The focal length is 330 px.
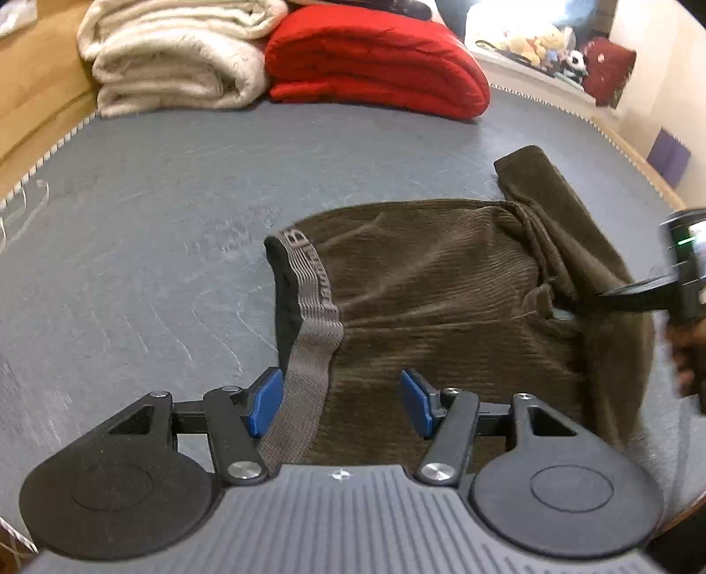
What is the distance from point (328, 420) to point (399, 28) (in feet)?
2.637

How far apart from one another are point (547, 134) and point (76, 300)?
4.067 ft

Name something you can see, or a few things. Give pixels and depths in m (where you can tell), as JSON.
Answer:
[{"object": "red cushion", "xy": [611, 69]}, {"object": "folded cream blanket", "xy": [177, 58], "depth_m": 0.592}, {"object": "folded red blanket", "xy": [375, 62], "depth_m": 0.647}]

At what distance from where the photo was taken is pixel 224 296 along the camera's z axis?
33.3cm

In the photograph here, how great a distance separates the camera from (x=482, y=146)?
2.159 ft

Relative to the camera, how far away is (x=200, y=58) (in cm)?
59.0

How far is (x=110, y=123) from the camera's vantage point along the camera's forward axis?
0.682 m

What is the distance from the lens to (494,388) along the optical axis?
0.283 metres

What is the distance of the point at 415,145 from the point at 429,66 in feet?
0.843

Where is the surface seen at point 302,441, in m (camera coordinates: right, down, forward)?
(-0.037, 0.120, 0.249)

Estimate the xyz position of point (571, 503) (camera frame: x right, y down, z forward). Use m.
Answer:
(0.043, 0.040, 0.042)

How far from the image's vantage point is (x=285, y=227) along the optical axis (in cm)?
41.1

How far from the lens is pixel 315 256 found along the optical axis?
35.4 centimetres

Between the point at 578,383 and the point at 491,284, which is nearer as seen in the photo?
the point at 578,383

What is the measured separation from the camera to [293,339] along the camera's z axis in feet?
0.966

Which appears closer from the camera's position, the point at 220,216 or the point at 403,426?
the point at 403,426

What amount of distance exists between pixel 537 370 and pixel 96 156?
0.920 metres

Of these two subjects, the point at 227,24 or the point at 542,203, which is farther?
the point at 227,24
